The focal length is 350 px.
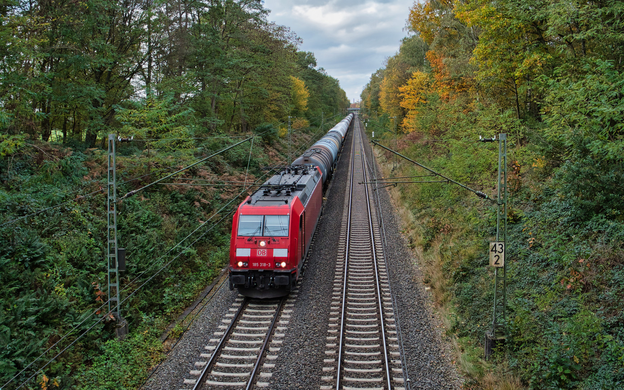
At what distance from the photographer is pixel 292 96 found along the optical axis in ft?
158

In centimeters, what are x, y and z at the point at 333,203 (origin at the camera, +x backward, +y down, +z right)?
(-2420, 59, 146)

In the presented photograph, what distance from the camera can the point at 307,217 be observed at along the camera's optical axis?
14594mm

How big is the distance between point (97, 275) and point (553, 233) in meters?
14.5

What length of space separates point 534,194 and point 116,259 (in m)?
14.8

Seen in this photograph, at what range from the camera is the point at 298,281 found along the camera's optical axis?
13.7 metres

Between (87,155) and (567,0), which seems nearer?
(567,0)

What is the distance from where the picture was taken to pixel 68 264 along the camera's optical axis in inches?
411

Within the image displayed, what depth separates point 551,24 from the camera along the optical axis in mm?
12586

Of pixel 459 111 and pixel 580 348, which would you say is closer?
pixel 580 348

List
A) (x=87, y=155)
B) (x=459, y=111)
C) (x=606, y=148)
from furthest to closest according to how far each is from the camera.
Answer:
(x=459, y=111), (x=87, y=155), (x=606, y=148)

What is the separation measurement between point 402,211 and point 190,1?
63.1 feet

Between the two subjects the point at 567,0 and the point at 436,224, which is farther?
the point at 436,224

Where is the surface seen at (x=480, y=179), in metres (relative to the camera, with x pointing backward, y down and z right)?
(-15.74, -0.71, 7.59)

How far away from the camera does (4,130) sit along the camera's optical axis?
43.2ft

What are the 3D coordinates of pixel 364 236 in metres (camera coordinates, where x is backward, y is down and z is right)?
(-18.41, 2.19, 2.74)

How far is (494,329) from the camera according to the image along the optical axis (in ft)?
29.5

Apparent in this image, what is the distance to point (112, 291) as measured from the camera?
1073cm

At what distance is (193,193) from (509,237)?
1476 cm

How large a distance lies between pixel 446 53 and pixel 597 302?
21.4m

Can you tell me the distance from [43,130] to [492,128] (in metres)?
21.1

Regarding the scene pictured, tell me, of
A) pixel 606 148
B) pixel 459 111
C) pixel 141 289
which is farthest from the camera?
pixel 459 111

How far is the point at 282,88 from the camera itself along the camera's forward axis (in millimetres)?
36312
